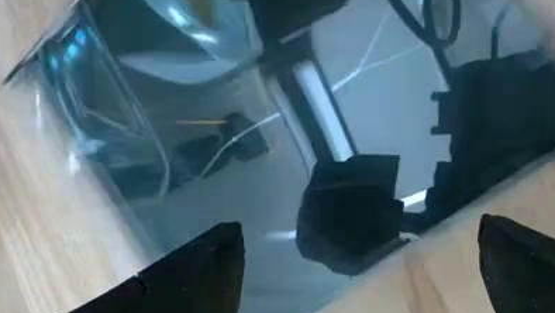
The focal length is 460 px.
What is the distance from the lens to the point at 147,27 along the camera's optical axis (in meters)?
0.143

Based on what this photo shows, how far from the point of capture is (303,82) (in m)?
0.124

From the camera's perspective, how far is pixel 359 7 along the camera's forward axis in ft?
0.384

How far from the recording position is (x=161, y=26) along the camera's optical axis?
0.463 feet

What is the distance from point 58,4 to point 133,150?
0.192 ft

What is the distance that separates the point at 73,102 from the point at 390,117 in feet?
0.357

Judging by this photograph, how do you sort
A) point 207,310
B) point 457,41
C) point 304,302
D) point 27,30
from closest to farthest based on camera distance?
point 207,310 < point 457,41 < point 304,302 < point 27,30

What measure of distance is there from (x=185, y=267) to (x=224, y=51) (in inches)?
2.85

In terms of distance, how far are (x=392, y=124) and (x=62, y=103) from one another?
11.5 centimetres

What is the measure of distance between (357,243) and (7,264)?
0.463 ft

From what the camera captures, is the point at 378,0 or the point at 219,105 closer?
the point at 378,0

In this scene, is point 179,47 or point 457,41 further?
point 179,47

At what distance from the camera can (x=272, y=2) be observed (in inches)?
4.94

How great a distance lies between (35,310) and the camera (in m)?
0.181

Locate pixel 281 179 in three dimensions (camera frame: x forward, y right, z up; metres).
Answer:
(0.129, 0.001, -0.007)

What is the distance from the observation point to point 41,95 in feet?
0.553

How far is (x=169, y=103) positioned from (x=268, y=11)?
4.2cm

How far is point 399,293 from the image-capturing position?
0.120m

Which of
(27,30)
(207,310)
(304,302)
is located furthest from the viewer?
(27,30)

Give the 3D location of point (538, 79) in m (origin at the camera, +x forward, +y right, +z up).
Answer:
(0.101, 0.061, 0.018)

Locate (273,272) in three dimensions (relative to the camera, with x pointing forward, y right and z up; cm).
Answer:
(13.5, -0.1, -3.4)

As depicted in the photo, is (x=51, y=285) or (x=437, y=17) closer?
(x=437, y=17)

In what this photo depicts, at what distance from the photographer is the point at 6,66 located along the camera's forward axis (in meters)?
0.175
